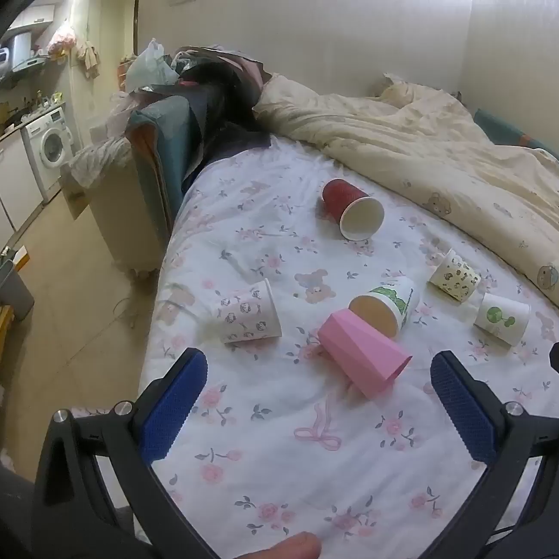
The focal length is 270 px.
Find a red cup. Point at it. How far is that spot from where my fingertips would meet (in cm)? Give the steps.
Where the fingertips would meet: pixel (317, 345), depth ~ 13.1 cm
Red cup: pixel (358, 214), depth ~ 44.3 cm
Forward = object depth - fingertip depth = 44.3 - 13.1 = 31.2 cm
Right of the fingertips ~ 6.9 cm
Down from the fingertips ~ -14.1 cm
Total distance = sqrt(forward**2 + right**2 + down**2) = sqrt(31.2**2 + 6.9**2 + (-14.1)**2) = 34.9 cm
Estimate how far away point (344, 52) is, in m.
1.109
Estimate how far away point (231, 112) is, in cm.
88.7
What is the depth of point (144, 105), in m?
0.511
